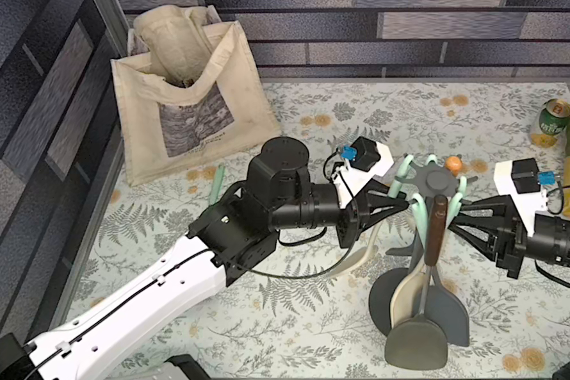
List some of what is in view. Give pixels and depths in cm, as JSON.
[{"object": "green drink can", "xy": [556, 113], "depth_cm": 102.2}]
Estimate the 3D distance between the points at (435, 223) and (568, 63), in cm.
89.3
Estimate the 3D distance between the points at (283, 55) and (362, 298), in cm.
64.2
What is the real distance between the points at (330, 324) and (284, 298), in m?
0.098
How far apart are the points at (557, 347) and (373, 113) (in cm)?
62.4
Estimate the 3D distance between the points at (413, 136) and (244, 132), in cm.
40.1
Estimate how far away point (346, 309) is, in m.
0.864
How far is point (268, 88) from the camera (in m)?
1.223
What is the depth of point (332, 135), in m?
1.126
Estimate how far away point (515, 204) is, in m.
0.544
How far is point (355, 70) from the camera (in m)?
1.258
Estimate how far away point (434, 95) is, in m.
1.209
